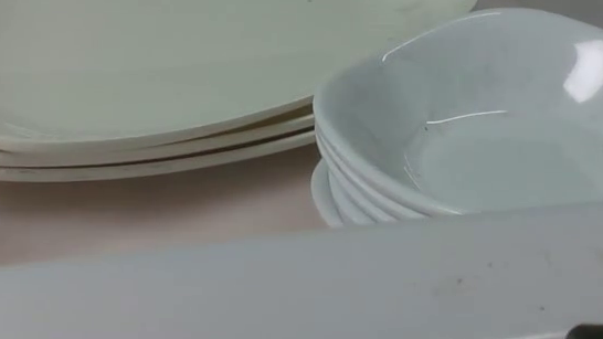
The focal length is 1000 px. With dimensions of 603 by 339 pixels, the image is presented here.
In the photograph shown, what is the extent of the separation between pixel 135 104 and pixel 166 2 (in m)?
0.090

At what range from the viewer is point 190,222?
37.5 cm

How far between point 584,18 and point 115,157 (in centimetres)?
22.3

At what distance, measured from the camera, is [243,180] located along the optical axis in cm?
39.3

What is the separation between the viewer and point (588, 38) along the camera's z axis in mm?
366

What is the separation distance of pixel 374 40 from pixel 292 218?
11.8cm

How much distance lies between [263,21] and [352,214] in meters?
0.180

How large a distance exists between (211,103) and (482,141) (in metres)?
0.120

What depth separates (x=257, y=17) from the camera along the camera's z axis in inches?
18.82

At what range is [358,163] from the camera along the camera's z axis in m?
0.319

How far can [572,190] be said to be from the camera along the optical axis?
0.334 metres

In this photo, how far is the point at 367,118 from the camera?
0.352 metres

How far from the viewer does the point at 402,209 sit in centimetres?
30.6

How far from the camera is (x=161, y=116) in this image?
41.3cm

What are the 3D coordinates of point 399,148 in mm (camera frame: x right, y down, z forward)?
(35, -7, 354)

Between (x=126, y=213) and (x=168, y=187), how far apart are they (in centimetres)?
2.1

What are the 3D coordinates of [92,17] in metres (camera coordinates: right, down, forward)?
(-0.102, -0.074, 0.481)

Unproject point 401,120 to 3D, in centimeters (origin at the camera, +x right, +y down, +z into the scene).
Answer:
(3.6, -1.8, 36.1)
